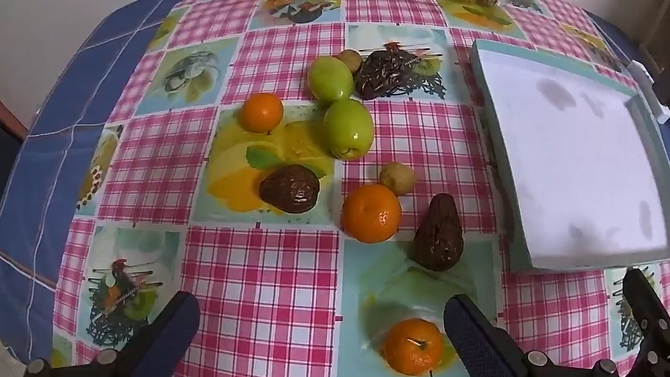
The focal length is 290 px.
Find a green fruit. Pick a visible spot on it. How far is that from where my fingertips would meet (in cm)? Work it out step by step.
Where the fingertips would meet: at (318, 284), depth ~ 13.1 cm
Green fruit: at (347, 122), depth ~ 19.6 cm
Ahead = object depth - fingertip depth = 19.6 - 13.1 = 6.5 cm
Right of the fingertips ~ 2.0 cm
Down from the fingertips ~ -9.4 cm
Straight-line distance = sqrt(ahead**2 + right**2 + down**2) = sqrt(6.5**2 + 2.0**2 + (-9.4)**2) = 11.6 cm
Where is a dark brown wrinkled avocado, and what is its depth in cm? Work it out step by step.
Location: (291, 187)
Edges: (268, 175), (316, 200)
Apparent size = sqrt((316 - 268)**2 + (200 - 175)**2) = 54 px
Real size ~ 3.7 cm
Distance = focal length * real size / apparent size = 290 * 3.7 / 54 = 19.9 cm
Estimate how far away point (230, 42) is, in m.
0.295
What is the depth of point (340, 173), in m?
0.218
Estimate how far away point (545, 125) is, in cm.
21.1
